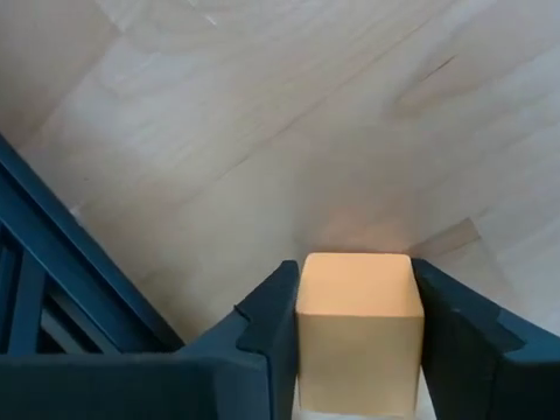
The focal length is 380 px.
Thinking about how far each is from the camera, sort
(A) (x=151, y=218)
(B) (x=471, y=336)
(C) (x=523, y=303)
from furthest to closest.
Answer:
(A) (x=151, y=218), (C) (x=523, y=303), (B) (x=471, y=336)

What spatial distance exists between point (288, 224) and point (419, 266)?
0.042 meters

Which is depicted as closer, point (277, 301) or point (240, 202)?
point (277, 301)

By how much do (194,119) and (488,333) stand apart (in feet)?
0.306

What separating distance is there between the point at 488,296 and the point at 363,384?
0.051 metres

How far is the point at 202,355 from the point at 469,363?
0.045m

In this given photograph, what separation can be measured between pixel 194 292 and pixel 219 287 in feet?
0.036

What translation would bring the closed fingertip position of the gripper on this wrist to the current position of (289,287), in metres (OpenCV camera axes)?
(-0.018, -0.003, -0.021)

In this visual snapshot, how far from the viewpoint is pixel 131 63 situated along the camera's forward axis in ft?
0.369

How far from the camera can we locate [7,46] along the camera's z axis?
12.2 centimetres

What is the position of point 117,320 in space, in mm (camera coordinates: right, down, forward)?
(-53, 36, 128)

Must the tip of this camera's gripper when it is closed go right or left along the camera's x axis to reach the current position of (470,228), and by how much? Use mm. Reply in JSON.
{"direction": "right", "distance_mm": 34}

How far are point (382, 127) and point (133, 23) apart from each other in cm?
7.4

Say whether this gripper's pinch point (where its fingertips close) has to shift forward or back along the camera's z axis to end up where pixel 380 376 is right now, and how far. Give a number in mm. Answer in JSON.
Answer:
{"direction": "back", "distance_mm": 22}

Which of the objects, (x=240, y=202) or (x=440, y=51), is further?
(x=240, y=202)

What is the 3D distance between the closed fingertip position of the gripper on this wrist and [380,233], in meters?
0.017

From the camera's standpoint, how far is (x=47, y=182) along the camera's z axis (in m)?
0.139

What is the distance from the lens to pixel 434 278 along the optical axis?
0.087 metres

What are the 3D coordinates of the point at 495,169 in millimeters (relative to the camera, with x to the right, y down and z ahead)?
(57, -11, 95)

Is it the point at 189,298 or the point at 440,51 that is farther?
the point at 189,298

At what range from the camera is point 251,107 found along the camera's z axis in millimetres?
107

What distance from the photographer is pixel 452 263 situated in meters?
0.108

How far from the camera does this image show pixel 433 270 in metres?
0.091

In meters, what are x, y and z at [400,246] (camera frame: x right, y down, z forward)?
(0.036, 0.011, 0.111)

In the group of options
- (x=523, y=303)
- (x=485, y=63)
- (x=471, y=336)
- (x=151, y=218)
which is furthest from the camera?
(x=151, y=218)

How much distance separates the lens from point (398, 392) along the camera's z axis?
0.285ft

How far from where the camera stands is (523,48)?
83 mm
